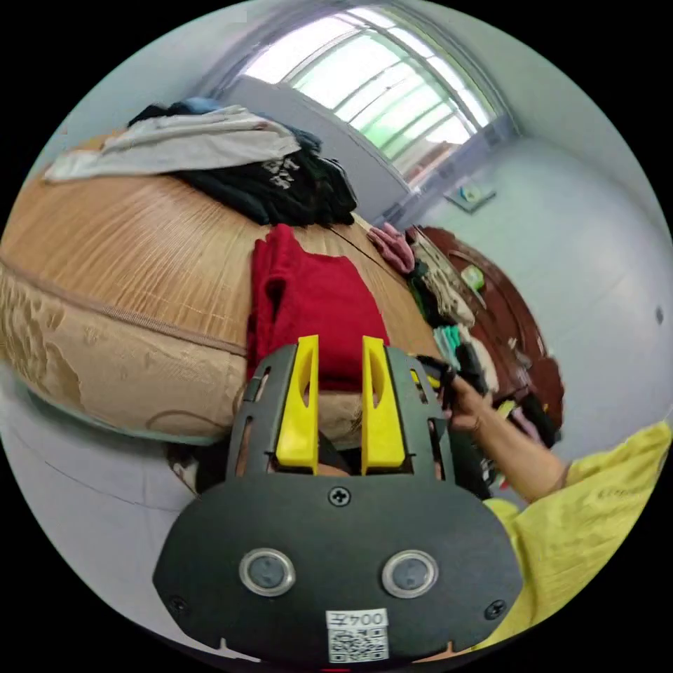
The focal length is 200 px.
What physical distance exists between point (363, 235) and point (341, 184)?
1.942 feet

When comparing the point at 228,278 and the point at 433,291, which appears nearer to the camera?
the point at 228,278

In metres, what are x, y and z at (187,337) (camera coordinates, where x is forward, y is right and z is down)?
(0.239, -0.223, -0.009)

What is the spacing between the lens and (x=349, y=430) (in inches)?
17.69

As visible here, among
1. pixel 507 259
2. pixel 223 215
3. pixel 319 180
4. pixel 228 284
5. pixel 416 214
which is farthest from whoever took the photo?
pixel 416 214

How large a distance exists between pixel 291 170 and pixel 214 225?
53.9cm

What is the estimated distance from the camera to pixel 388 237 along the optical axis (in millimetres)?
1398

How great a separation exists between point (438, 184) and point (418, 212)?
0.583 m

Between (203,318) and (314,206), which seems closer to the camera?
(203,318)

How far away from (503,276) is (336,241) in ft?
5.894

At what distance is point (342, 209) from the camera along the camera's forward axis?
40.94 inches

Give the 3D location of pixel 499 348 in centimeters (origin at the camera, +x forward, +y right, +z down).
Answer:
(131.7, 132.3, 4.2)

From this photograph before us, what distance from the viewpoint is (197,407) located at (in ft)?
0.807

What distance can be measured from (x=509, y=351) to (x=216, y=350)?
6.248 ft

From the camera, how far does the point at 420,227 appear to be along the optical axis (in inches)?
98.45

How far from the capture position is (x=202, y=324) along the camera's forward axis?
0.266 meters

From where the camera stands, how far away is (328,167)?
79.2 cm

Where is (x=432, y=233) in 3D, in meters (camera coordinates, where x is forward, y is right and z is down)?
(2.313, 1.284, -1.530)

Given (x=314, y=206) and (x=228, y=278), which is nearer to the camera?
(x=228, y=278)

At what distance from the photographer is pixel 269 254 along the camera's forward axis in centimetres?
40.8

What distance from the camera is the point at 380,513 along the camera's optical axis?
4.2cm

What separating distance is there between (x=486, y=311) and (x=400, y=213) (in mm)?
2137

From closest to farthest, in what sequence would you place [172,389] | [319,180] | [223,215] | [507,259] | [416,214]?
[172,389] → [223,215] → [319,180] → [507,259] → [416,214]
